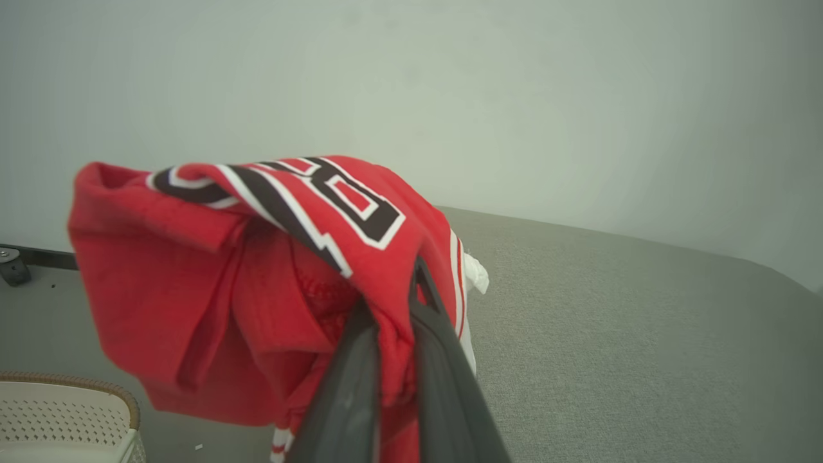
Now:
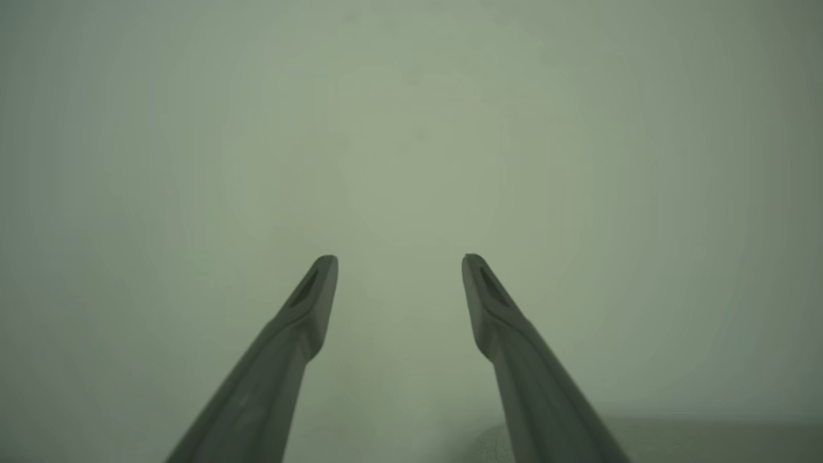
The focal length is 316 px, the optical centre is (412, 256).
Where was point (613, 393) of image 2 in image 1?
[461, 200]
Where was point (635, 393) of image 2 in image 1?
[476, 202]
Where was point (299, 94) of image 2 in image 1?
out of view
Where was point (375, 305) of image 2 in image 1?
[300, 120]
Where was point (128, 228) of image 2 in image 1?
[98, 38]
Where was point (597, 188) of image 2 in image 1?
[462, 42]
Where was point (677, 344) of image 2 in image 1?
[506, 171]
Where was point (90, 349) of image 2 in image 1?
[81, 142]
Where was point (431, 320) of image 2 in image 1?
[341, 135]
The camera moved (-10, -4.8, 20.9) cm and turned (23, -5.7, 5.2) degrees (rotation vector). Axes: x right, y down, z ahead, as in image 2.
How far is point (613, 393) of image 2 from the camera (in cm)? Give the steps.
In image 1: (461, 200)
Lens distortion: small
With the camera's turn undone = (461, 200) rotated by (-23, 5.7, -5.2) degrees = (495, 323)
Parallax in x = 495 - 613 = -118 px
Pixels from centre = 495 - 412 = 83 px
Depth = (focal length * move right - pixels from centre * move ahead) / parallax = (316 * (-10) - 83 * 20.9) / (-118) = (-3160 - 1734.7) / (-118) = -4894.7 / (-118) = 41.5 cm
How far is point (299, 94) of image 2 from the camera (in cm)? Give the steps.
In image 1: out of view, so can't triangulate
Estimated depth: about 35.2 cm
